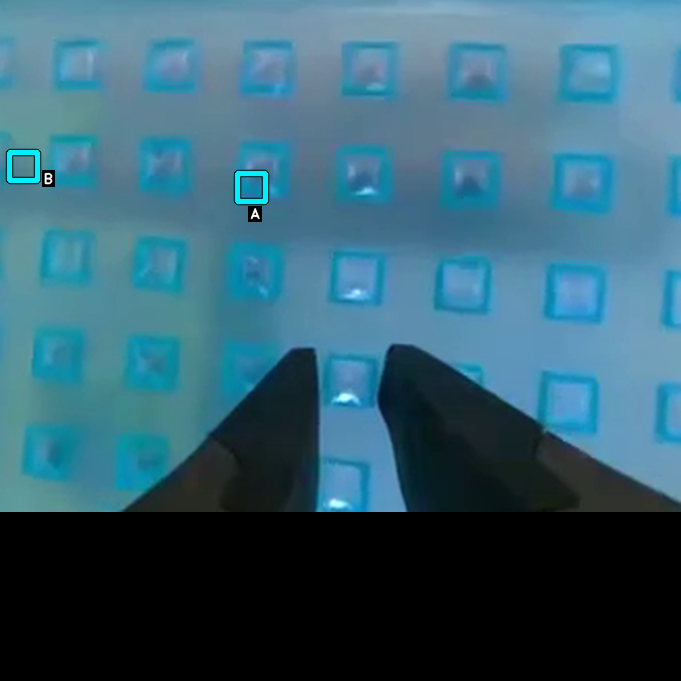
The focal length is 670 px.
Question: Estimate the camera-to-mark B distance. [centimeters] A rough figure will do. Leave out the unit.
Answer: 13

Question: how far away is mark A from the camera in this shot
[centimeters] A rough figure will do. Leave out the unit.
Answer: 13

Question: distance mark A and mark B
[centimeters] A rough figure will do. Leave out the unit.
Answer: 5

